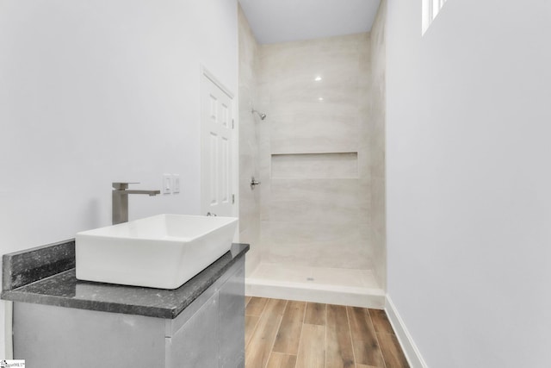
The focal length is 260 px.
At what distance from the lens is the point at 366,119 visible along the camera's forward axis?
3.18 meters

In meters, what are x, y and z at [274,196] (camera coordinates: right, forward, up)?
(-0.02, 3.43, -0.17)

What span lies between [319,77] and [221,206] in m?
2.10

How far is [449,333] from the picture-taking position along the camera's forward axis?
119cm

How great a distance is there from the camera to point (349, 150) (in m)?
3.23

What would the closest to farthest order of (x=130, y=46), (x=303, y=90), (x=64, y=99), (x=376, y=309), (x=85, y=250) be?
(x=85, y=250) → (x=64, y=99) → (x=130, y=46) → (x=376, y=309) → (x=303, y=90)

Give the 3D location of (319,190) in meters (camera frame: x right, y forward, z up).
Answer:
(0.56, 3.33, -0.09)

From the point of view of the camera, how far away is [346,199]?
10.7ft

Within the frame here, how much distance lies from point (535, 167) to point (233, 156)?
2.16 metres

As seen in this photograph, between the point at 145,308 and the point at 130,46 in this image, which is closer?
the point at 145,308

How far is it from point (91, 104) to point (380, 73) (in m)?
2.42

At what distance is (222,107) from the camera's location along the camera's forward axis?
2314mm

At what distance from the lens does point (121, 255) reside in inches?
30.5

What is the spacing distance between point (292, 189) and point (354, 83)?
1.50m

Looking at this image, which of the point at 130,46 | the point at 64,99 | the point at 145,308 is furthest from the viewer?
the point at 130,46

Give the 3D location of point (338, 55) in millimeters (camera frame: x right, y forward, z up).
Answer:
(774, 3232, 1569)

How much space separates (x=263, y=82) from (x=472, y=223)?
2997 millimetres

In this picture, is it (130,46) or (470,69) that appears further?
(130,46)

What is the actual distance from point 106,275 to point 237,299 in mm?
541

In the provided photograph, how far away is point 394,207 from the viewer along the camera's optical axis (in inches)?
82.7

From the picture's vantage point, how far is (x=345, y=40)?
321cm

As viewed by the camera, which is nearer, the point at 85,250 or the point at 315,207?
the point at 85,250

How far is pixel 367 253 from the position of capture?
126 inches
